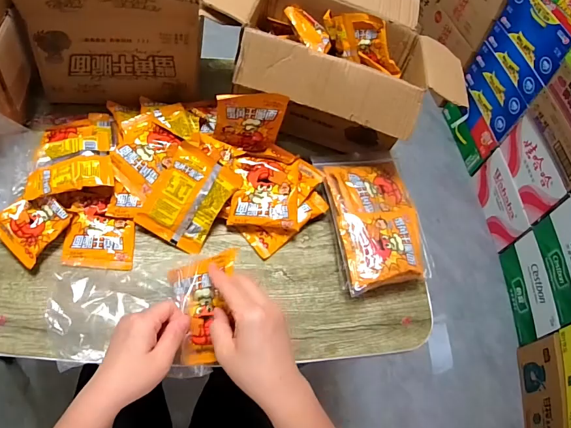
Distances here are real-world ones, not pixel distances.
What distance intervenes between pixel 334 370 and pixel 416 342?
2.307 feet

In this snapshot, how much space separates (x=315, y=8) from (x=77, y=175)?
445mm

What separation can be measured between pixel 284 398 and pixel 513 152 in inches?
63.59

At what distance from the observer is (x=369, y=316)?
52.0 centimetres

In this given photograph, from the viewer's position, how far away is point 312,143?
2.061 ft

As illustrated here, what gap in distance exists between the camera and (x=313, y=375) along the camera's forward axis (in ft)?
3.785

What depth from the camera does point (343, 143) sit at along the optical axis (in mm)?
618

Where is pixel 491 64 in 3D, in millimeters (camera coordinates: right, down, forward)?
(992, -668, 1594)

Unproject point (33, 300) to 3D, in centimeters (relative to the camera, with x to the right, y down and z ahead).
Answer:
(-30.9, 11.0, 42.0)

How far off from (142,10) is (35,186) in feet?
0.884

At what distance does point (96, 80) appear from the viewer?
21.16 inches

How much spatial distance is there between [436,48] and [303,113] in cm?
24.9

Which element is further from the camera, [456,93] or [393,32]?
[393,32]

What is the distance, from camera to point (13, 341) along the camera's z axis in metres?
0.386

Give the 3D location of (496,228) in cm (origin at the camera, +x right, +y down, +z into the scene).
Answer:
(94.2, 6.1, 160.0)

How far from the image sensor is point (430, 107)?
6.326 ft

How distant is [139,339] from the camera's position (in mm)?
342

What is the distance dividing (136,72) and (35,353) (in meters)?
0.419

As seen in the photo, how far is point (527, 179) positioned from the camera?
1428mm
